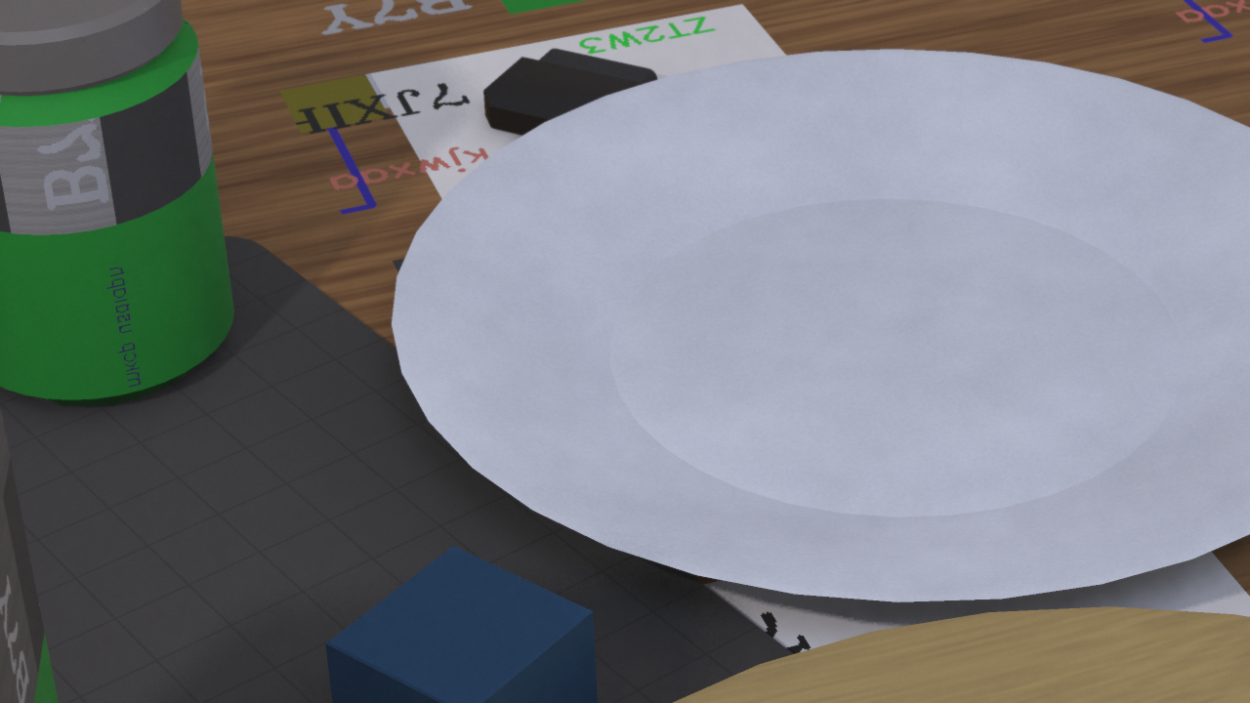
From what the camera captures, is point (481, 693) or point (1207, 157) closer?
point (481, 693)

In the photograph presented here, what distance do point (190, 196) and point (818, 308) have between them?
0.149m

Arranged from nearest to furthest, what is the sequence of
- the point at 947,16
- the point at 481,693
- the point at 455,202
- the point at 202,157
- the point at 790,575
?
the point at 481,693
the point at 790,575
the point at 202,157
the point at 455,202
the point at 947,16

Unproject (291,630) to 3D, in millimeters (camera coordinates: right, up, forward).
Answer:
(-68, -57, 555)

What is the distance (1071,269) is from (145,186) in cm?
22.0

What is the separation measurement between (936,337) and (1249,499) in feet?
0.331

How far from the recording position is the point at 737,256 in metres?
0.665

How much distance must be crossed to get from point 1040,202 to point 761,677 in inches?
8.25

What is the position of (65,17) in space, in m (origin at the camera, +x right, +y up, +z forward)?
(-0.117, 0.070, 0.574)

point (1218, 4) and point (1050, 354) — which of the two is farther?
point (1218, 4)

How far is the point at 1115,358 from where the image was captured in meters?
0.623

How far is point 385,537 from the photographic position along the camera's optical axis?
0.580 m

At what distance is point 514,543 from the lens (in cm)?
57.6

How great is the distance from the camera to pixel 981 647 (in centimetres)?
51.6

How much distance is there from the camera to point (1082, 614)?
1.710ft

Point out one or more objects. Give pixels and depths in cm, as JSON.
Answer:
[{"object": "plate", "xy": [855, 324], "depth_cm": 63.9}]

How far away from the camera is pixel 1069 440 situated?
59.7cm

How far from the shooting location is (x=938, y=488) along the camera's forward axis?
0.585 metres
